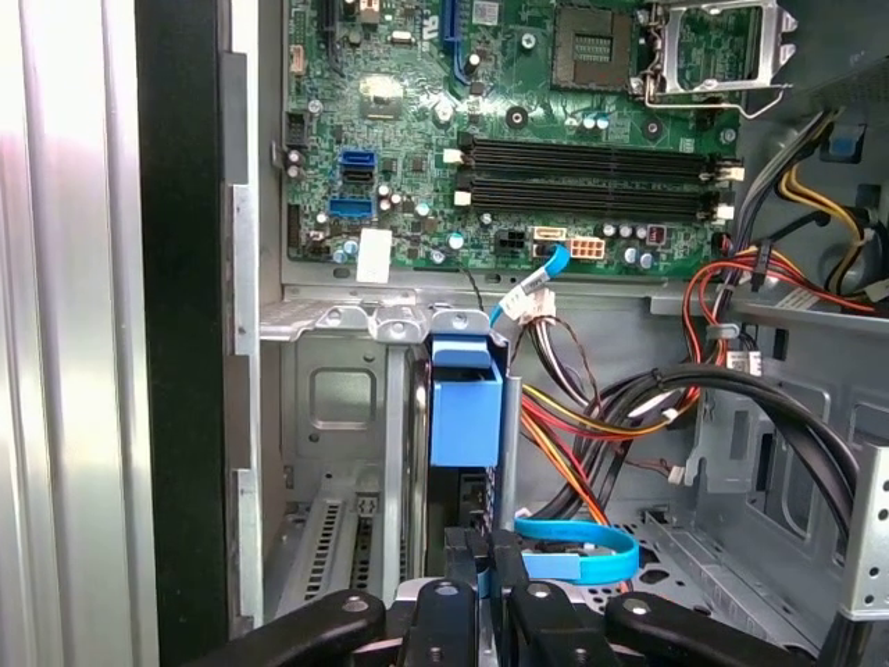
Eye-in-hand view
In reality, the blue bracket at (467,378) is 21 mm wide.
The estimate for the length of the blue bracket at (467,378) is 40 mm.
In camera coordinates, the chip at (593,38) has a depth of 290 mm.
